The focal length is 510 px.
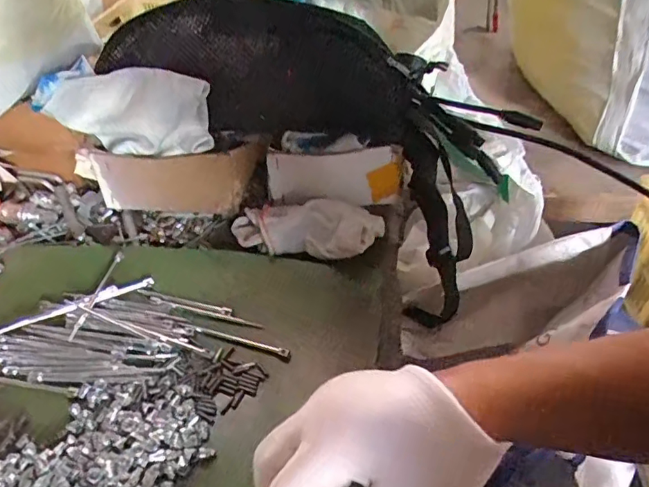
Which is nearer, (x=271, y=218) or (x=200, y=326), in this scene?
(x=200, y=326)

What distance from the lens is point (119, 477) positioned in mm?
291

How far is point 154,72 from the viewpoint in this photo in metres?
0.409

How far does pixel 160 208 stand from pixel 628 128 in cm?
114.5

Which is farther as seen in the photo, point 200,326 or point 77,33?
point 77,33

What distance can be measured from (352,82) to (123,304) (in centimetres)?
26.2

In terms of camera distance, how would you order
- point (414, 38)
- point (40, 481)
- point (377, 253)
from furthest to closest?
point (414, 38)
point (377, 253)
point (40, 481)

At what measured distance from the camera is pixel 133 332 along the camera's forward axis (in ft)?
1.201

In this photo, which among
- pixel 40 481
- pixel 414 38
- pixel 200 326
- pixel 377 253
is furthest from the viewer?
pixel 414 38

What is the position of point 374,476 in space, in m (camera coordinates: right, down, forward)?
(0.023, 0.109, 0.239)

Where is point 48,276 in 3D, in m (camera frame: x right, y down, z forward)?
(-0.223, 0.027, 0.411)

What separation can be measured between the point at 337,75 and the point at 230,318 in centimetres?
22.6

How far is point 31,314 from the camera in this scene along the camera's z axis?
0.382 metres

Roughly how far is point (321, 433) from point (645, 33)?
1301 mm

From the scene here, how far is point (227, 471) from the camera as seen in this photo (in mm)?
297

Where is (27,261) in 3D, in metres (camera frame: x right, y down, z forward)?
(-0.249, 0.015, 0.426)

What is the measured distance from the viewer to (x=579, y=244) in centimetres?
53.3

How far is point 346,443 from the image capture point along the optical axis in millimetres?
235

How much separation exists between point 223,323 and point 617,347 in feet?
0.885

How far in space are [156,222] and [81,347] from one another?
144 millimetres

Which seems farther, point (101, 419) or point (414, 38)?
point (414, 38)

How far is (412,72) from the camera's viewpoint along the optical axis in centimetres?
42.5

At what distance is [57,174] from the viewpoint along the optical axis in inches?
18.97
